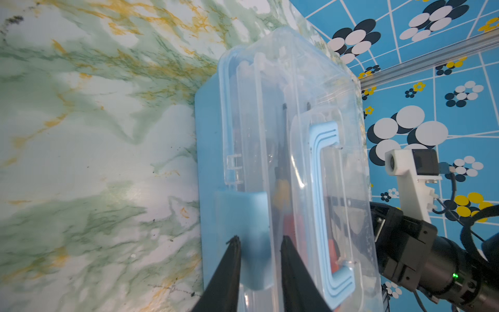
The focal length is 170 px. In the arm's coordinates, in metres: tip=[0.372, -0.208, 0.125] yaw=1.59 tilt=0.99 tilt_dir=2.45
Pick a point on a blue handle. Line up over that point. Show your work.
Blue handle: pixel (338, 282)
Going straight down, the gripper lands at: (259, 245)
Offset right in the image ≈ 0.071 m
Offset up in the image ≈ -0.036 m
Image right, in the arm's axes = (cos(yaw), sin(yaw)) = (cos(1.59), sin(1.59)) = (-0.019, 1.000)
Image up, in the arm's axes = (-sin(yaw), cos(yaw)) = (-1.000, -0.019)
Move = offset right · image right + offset up · image up = 0.071 · (-0.019, 1.000) + (-0.036) · (-1.000, -0.019) = (0.035, 0.072) m
New position = tip + move = (0.372, -0.208) + (0.035, 0.072) = (0.407, -0.136) m
Distance to move = √(0.035² + 0.072²) = 0.080 m
Already lined up (within 0.02 m)? 0.080 ≥ 0.02, so no
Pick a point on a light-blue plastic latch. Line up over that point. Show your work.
Light-blue plastic latch: pixel (245, 225)
Going straight down, the gripper lands at: (259, 245)
Offset right in the image ≈ -0.005 m
Offset up in the image ≈ 0.009 m
Image right, in the arm's axes = (cos(yaw), sin(yaw)) = (cos(1.59), sin(1.59)) = (-0.019, 1.000)
Image up, in the arm's axes = (-sin(yaw), cos(yaw)) = (-1.000, -0.019)
Move = offset right · image right + offset up · image up = -0.005 · (-0.019, 1.000) + 0.009 · (-1.000, -0.019) = (-0.009, -0.005) m
New position = tip + move = (0.372, -0.208) + (-0.009, -0.005) = (0.363, -0.213) m
Distance to move = √((-0.009)² + (-0.005)²) = 0.010 m
Already lined up (within 0.02 m)? 0.010 < 0.02, so yes
